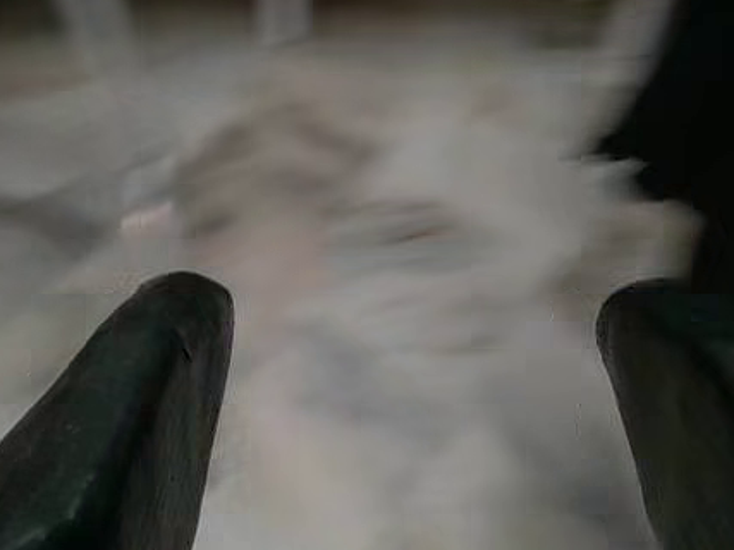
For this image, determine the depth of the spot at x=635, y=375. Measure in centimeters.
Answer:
9.1 cm
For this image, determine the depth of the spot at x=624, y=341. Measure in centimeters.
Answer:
9.5 cm
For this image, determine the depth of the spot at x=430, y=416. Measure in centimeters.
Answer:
90.1 cm
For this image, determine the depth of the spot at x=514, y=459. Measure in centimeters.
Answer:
87.4 cm
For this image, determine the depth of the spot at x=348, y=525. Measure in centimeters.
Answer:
82.4 cm
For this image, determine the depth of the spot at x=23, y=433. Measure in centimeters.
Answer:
6.3 cm
